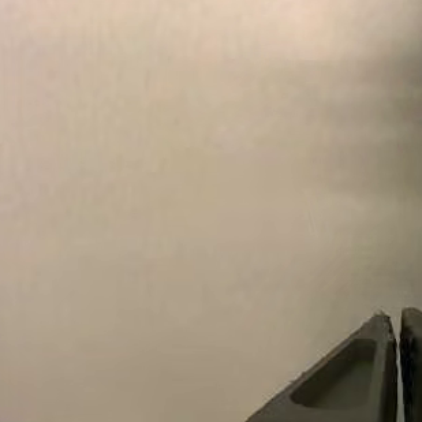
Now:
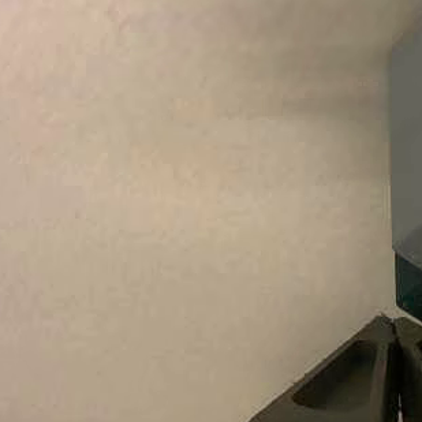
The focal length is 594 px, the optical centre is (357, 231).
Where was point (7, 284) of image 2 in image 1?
[103, 185]
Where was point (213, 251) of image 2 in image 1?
[287, 161]
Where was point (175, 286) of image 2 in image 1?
[246, 197]
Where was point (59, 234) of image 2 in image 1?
[163, 133]
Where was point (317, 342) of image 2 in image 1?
[359, 272]
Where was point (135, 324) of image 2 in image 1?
[202, 239]
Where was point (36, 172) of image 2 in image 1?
[163, 69]
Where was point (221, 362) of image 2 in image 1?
[268, 292]
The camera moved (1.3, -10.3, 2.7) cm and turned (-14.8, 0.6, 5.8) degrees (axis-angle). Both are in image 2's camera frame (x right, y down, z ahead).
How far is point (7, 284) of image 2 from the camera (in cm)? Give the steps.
Same point in image 1: (103, 185)
Lens distortion: small
With the camera's turn undone = (103, 185) rotated by (14.8, -0.6, -5.8) degrees = (71, 52)
Shift in y = 52 - 284 = -232 px
Pixels from centre = 52 - 231 = -179 px
Depth = (focal length · move down - pixels from centre · move ahead) / shift = (594 · (-10.3) - (-179) · 2.7) / (-232) = (-6118.2 - (-483.3)) / (-232) = -5634.9 / (-232) = 24.3 cm
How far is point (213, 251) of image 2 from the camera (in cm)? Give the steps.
Same point in image 1: (287, 161)
Lens distortion: small
With the camera's turn undone = (287, 161) rotated by (14.8, -0.6, -5.8) degrees = (261, 5)
Shift in y = 5 - 251 = -246 px
Pixels from centre = 5 - 231 = -226 px
Depth = (focal length · move down - pixels from centre · move ahead) / shift = (594 · (-10.3) - (-226) · 2.7) / (-246) = (-6118.2 - (-610.2)) / (-246) = -5508 / (-246) = 22.4 cm
